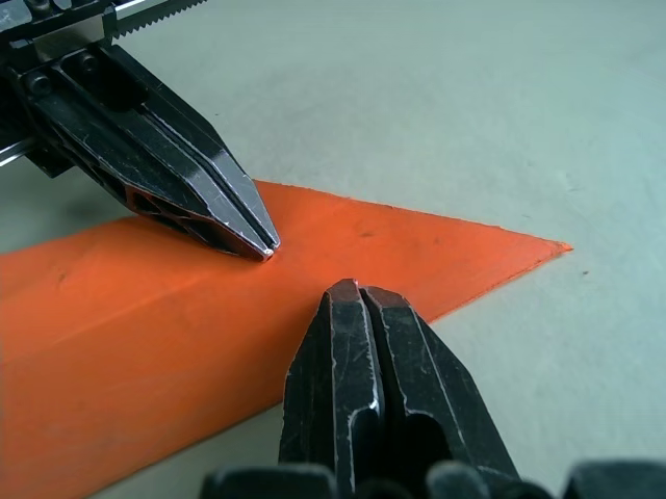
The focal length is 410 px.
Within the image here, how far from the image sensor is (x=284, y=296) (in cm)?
10.8

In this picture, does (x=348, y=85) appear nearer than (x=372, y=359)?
No

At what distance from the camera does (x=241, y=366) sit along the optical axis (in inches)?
3.89

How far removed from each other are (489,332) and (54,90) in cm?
12.9

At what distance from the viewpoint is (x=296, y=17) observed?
0.667 ft

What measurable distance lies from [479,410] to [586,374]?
1.94 inches

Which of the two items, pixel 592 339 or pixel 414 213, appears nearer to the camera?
pixel 592 339

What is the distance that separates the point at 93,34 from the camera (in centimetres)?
10.9

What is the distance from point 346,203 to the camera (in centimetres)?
12.9

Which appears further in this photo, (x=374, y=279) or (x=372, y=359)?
(x=374, y=279)

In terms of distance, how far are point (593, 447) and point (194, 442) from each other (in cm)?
8.6

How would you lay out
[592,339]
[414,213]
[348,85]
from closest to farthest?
1. [592,339]
2. [414,213]
3. [348,85]

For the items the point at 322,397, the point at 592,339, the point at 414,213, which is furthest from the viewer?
the point at 414,213

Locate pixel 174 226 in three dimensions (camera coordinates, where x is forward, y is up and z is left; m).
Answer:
(0.120, 0.006, 0.047)

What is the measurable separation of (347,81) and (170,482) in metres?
0.149

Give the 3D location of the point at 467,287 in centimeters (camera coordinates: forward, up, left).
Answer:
(10.8, -1.1, -3.6)

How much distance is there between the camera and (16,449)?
0.303 ft

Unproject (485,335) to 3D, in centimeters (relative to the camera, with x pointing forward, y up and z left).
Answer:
(10.1, -2.2, -3.8)

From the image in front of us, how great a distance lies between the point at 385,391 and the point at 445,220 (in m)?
0.069

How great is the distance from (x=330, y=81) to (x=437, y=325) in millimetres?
114

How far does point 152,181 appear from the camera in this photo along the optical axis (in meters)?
0.106

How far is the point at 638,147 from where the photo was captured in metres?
0.131

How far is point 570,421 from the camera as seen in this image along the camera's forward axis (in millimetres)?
88
